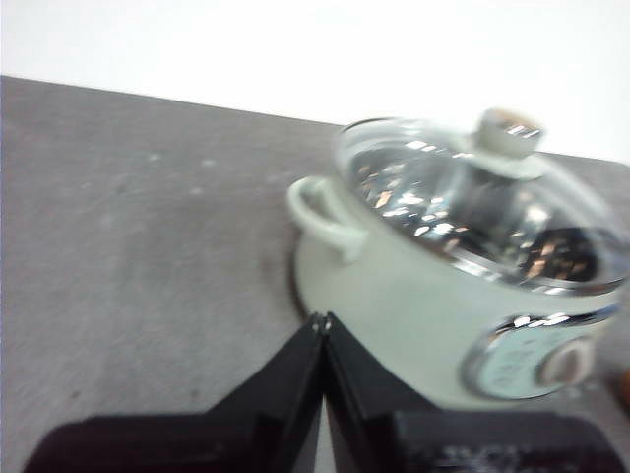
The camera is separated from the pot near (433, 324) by 280mm.
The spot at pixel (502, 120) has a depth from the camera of 310mm.
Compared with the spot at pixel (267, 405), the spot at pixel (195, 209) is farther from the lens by 402mm.
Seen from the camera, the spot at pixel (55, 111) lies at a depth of 587mm.
